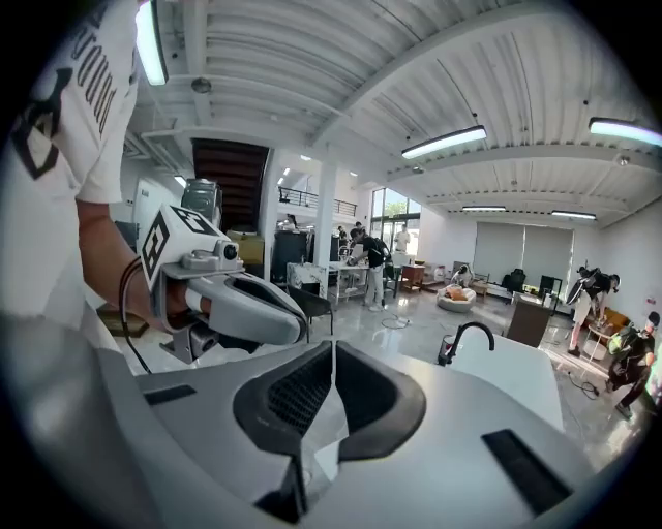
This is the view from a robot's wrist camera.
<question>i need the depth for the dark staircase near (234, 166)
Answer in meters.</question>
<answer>Roughly 2.491 m.</answer>
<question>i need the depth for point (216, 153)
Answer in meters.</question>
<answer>Roughly 2.088 m.</answer>
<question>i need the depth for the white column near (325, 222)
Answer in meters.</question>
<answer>Roughly 2.648 m.</answer>
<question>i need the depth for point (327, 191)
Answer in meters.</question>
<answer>Roughly 2.582 m.</answer>
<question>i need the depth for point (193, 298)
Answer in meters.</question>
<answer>Roughly 0.111 m.</answer>
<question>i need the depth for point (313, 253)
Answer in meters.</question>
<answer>Roughly 2.822 m.</answer>
